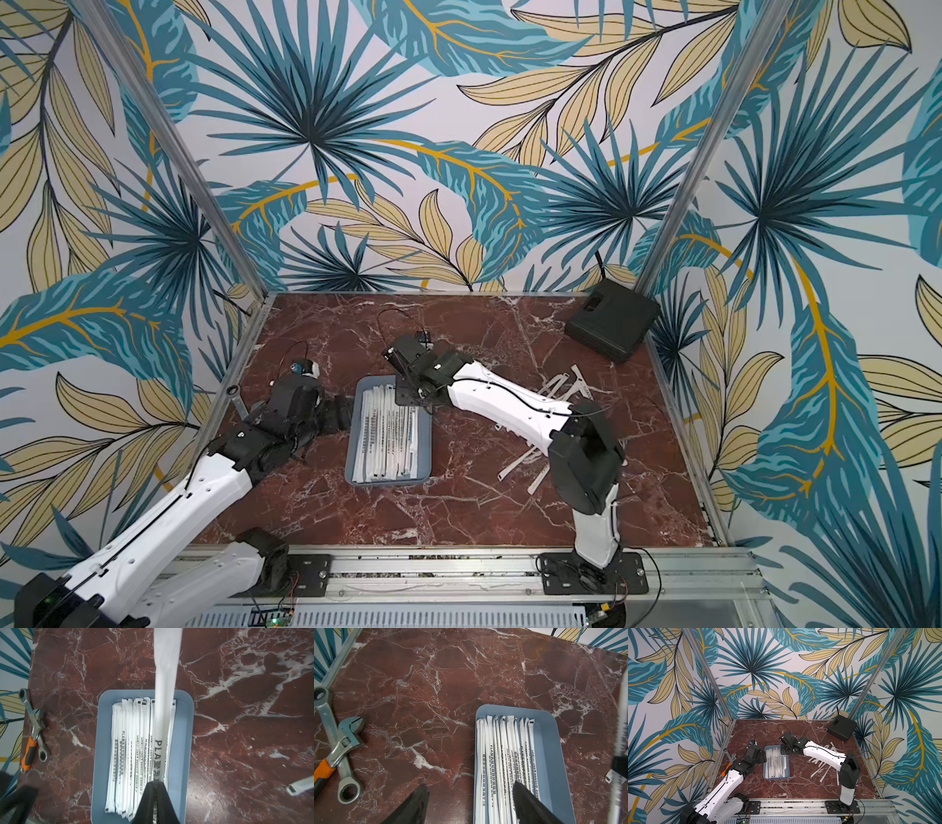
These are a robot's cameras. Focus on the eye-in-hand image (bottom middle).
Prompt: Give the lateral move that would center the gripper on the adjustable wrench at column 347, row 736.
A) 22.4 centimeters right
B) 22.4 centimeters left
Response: B

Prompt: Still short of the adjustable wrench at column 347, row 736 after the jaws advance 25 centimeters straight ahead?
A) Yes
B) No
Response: B

